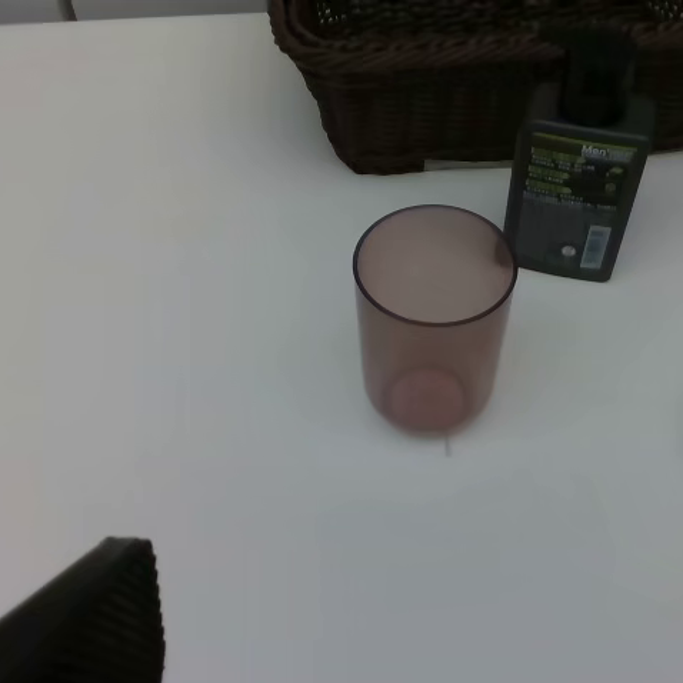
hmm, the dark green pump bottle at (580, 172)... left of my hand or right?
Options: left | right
right
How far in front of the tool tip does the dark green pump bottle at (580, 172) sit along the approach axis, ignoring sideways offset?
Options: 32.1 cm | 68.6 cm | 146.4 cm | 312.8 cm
32.1 cm
